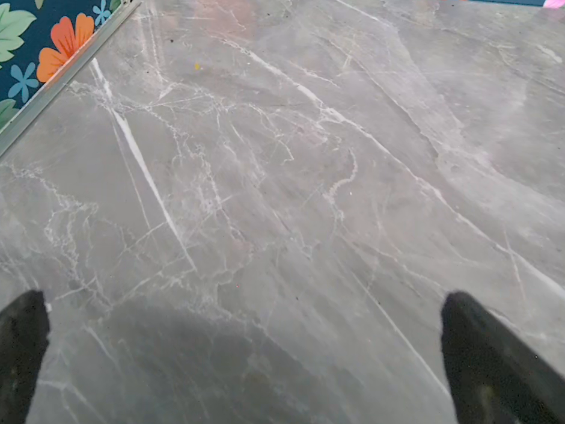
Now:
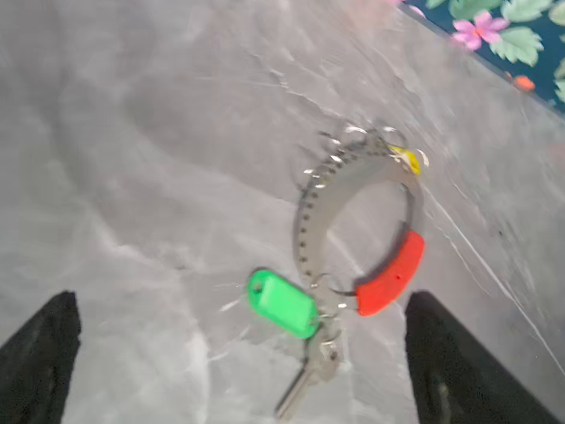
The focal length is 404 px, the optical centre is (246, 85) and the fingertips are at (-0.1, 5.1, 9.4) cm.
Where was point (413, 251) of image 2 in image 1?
out of view
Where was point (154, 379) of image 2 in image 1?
out of view
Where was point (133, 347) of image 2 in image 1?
out of view
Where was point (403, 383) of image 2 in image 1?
out of view
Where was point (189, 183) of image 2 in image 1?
out of view
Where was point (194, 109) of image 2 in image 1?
[563, 159]
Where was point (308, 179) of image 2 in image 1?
out of view
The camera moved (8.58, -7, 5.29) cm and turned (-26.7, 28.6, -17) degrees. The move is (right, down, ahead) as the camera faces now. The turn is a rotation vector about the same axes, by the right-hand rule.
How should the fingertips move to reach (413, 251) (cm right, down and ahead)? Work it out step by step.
Match in image 1: out of view, so can't triangulate
Depth by eye ≈ 30.6 cm
Right of the camera ≈ 12.7 cm
Down from the camera ≈ 11.7 cm
Offset = (right, down, depth) - fingertips = (12.7, 11.7, 30.6) - (-0.1, 5.1, 9.4) = (12.8, 6.6, 21.2) cm
If I closed now, would that point be between the fingertips? no
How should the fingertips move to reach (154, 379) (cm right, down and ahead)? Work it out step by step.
Match in image 1: out of view, so can't triangulate
Depth by eye ≈ 19.5 cm
Right of the camera ≈ -4.4 cm
Down from the camera ≈ 13.3 cm
Offset = (right, down, depth) - fingertips = (-4.4, 13.3, 19.5) - (-0.1, 5.1, 9.4) = (-4.3, 8.2, 10.1) cm
If I closed now, would that point be between the fingertips? no
